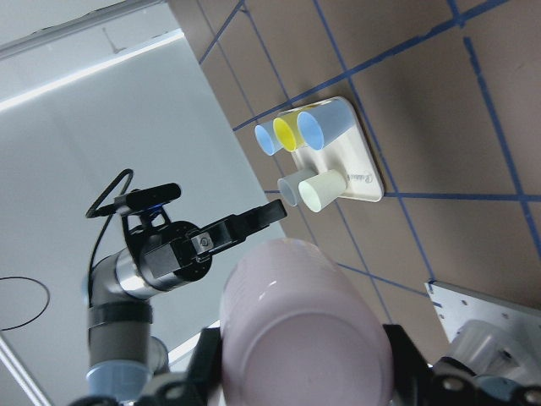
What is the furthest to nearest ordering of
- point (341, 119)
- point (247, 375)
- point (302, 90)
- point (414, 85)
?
point (302, 90), point (341, 119), point (414, 85), point (247, 375)

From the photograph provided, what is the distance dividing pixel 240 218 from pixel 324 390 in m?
0.29

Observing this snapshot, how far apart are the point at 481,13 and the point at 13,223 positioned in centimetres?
233.6

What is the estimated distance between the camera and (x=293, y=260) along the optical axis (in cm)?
16.1

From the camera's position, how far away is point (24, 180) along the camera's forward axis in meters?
2.10

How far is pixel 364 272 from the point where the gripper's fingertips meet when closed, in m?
0.89

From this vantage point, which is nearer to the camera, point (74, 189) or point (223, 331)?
point (223, 331)

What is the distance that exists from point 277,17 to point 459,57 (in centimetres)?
40.8

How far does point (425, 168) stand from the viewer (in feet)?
2.06

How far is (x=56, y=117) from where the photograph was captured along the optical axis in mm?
2154

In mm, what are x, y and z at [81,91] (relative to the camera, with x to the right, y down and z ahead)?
(-1068, -623, 2199)

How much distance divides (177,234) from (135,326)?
0.420 ft

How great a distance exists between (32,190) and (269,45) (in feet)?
6.00

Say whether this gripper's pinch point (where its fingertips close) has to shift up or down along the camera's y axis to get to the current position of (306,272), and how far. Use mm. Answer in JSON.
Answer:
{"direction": "up", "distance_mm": 32}

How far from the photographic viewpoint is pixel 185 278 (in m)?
0.37

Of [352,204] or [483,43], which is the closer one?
[483,43]

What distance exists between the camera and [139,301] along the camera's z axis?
0.45 metres

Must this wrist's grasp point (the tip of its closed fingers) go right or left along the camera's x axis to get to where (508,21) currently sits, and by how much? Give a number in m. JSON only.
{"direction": "right", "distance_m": 0.237}

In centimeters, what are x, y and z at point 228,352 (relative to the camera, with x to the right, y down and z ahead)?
(-1.4, 4.8, 12.7)

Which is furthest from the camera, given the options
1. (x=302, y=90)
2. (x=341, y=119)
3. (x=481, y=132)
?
(x=302, y=90)

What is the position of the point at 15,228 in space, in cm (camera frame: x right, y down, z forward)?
(-137.2, 13.8, 209.4)

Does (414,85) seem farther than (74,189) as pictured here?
No

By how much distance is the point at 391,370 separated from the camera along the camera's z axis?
13.0cm

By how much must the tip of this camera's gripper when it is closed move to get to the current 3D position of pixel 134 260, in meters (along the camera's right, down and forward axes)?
(-0.151, 0.000, 0.237)

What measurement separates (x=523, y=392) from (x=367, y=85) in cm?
60.6

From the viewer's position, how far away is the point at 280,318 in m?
0.12

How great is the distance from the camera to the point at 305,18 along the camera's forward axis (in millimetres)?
697
